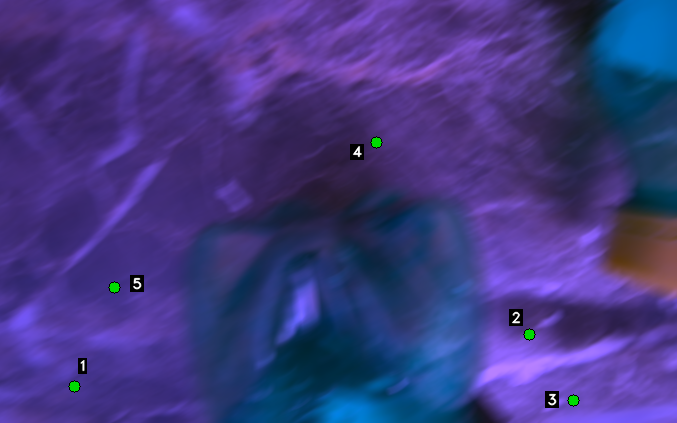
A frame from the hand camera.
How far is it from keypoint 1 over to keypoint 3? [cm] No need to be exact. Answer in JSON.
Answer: {"value_cm": 17}
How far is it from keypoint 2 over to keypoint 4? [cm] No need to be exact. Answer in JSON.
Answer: {"value_cm": 9}
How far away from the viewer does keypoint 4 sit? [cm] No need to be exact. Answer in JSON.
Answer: {"value_cm": 10}
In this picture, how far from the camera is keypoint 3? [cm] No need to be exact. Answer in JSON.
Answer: {"value_cm": 12}
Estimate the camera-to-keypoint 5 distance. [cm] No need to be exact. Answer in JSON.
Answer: {"value_cm": 10}
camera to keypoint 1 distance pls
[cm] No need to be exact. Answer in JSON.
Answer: {"value_cm": 11}
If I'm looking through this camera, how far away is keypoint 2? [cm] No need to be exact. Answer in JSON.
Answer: {"value_cm": 11}
